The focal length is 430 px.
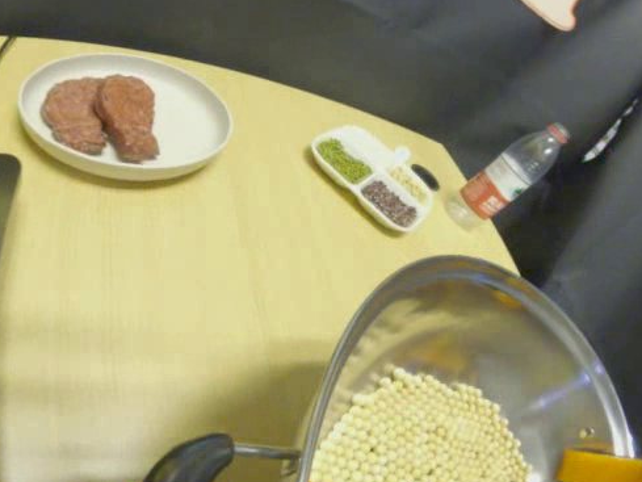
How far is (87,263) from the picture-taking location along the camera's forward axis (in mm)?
261

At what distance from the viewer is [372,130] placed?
0.683 m

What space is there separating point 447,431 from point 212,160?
0.344 metres

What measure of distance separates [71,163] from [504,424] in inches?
15.51

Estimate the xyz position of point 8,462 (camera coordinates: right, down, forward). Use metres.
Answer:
(-0.163, 0.135, 0.148)

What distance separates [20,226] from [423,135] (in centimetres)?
75.2

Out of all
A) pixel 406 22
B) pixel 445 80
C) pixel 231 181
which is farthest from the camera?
pixel 445 80

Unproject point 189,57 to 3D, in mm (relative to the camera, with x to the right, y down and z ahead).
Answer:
(-178, -320, 555)

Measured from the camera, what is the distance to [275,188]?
0.431 meters

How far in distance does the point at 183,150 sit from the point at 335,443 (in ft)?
1.083

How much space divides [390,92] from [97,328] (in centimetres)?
67.7

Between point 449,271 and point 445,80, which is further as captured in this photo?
point 445,80

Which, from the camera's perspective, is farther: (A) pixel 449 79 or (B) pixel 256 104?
(A) pixel 449 79

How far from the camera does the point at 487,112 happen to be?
2.741 feet

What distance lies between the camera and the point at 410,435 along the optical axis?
7.84 inches

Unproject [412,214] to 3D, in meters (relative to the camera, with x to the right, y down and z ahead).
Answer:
(0.117, -0.039, 0.521)

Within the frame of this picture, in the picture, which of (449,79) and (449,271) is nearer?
(449,271)

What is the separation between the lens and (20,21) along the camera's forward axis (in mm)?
387

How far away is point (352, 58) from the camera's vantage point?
64.6 cm

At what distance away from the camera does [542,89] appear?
31.95 inches

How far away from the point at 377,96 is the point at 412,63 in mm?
100

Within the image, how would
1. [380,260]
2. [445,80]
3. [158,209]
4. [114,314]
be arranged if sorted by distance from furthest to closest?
1. [445,80]
2. [380,260]
3. [158,209]
4. [114,314]

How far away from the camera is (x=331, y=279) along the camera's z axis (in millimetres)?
388
